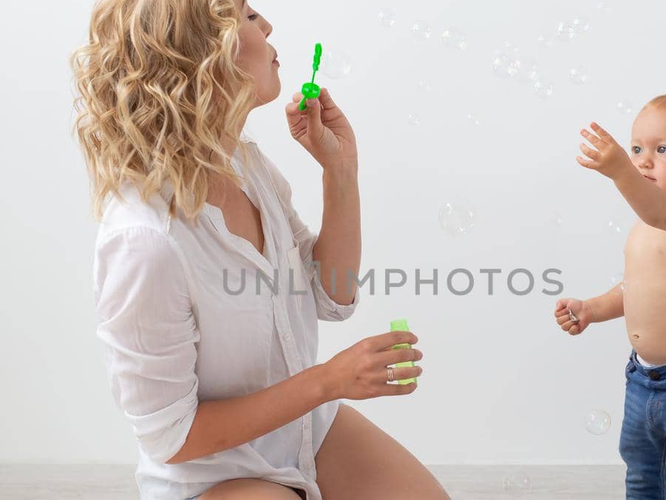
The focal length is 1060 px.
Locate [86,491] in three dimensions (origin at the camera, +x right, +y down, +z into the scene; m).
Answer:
(-0.54, 0.53, 2.37)

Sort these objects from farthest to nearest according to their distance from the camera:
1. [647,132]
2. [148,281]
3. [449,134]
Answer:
[449,134]
[647,132]
[148,281]

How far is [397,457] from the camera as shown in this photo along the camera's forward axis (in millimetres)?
1820

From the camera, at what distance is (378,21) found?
220 centimetres

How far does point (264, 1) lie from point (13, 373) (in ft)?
3.21

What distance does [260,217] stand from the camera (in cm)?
175

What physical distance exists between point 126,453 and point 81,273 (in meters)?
0.41

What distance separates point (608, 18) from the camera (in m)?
2.16

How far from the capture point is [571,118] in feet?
7.18

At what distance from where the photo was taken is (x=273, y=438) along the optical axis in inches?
68.1

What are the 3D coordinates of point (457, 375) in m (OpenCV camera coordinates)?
(0.27, 0.27, 2.29)

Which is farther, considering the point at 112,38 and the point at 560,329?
the point at 560,329

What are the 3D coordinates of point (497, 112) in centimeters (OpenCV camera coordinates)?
(34, -29, 220)

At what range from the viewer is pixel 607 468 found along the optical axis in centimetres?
228

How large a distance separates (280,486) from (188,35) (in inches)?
27.7

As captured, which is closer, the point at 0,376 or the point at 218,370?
the point at 218,370

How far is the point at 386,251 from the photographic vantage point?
224 cm

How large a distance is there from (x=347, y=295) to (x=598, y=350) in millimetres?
693

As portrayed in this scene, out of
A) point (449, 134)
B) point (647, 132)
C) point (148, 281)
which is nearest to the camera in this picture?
point (148, 281)

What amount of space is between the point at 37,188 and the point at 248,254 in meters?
0.85

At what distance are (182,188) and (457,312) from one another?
2.97 ft

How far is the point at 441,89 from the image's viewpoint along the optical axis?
220 cm

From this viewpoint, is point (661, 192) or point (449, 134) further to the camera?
point (449, 134)
